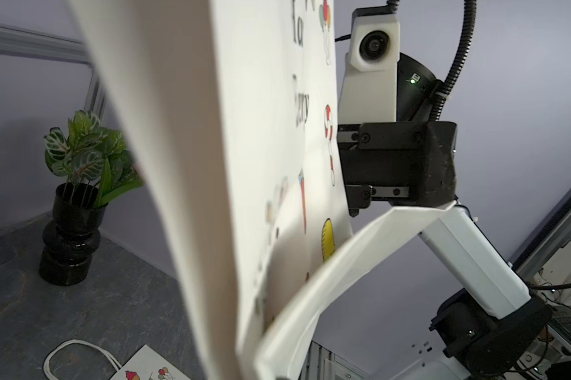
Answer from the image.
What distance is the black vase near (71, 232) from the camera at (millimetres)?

roughly 623 millimetres

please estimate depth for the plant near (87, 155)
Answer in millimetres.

roughly 602 millimetres

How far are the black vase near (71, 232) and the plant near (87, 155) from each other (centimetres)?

roughly 14 centimetres

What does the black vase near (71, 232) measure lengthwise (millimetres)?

roughly 193 millimetres

